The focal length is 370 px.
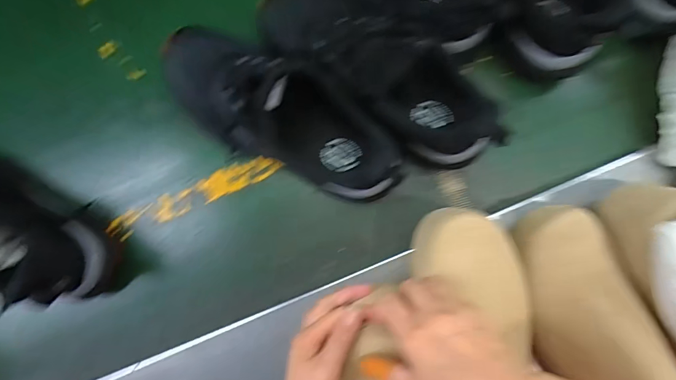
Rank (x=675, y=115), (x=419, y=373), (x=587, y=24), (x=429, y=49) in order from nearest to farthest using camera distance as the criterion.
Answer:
(x=419, y=373) → (x=429, y=49) → (x=587, y=24) → (x=675, y=115)

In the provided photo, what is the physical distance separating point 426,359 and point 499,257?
0.151 metres

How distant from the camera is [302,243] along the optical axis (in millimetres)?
476

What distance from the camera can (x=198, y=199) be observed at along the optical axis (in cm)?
48.1

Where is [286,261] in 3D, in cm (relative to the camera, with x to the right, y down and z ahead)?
(-6.7, 9.3, 47.8)

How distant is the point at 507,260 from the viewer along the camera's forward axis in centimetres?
36.5

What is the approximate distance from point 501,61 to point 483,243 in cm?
25.5

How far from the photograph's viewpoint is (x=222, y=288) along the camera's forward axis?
0.477m

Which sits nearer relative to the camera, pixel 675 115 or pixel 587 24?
pixel 587 24

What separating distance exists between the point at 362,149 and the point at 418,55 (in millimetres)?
131

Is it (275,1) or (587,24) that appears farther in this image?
(275,1)

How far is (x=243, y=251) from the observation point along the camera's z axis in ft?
1.580

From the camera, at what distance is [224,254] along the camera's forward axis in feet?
1.582

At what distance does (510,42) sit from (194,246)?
1.548 feet

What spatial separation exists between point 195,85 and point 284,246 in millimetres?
224

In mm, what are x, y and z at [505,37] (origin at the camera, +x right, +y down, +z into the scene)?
(202, -184, 441)

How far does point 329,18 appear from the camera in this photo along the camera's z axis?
41.2 cm

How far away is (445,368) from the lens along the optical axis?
253 millimetres

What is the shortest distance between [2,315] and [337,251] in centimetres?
45.2

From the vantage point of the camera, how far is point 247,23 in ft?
1.615

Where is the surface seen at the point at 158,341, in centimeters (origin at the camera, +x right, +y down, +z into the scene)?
(-24.6, 20.8, 50.3)

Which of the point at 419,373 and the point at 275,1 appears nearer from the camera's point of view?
the point at 419,373

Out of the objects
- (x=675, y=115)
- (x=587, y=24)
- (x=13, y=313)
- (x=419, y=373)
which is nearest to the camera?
(x=419, y=373)
